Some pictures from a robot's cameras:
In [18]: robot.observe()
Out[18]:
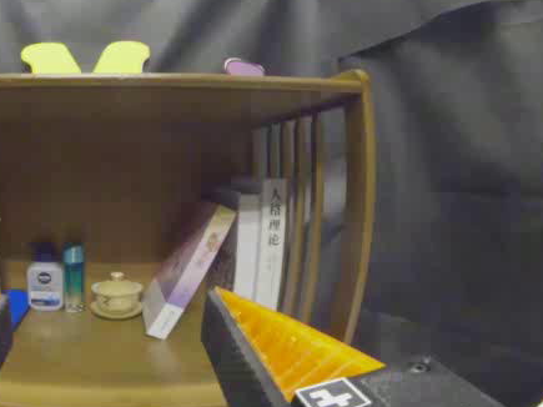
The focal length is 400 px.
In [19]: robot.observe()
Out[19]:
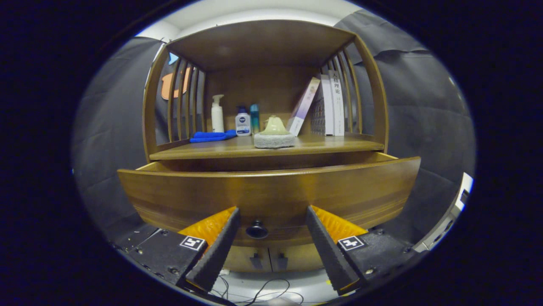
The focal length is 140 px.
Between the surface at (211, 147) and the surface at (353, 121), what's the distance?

15.9 inches

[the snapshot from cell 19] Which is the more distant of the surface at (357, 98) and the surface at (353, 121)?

the surface at (353, 121)

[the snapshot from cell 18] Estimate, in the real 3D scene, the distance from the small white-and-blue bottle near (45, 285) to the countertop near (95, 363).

9.0 inches

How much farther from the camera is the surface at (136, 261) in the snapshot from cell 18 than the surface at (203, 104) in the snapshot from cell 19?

12.1 inches

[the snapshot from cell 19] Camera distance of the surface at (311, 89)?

14.6 inches

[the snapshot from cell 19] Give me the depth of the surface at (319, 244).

3.6 inches

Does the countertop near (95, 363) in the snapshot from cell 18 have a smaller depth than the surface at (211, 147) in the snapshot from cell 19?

no

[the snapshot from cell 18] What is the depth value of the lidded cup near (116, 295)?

25.0 inches

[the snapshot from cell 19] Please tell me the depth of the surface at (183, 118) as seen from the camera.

15.4 inches

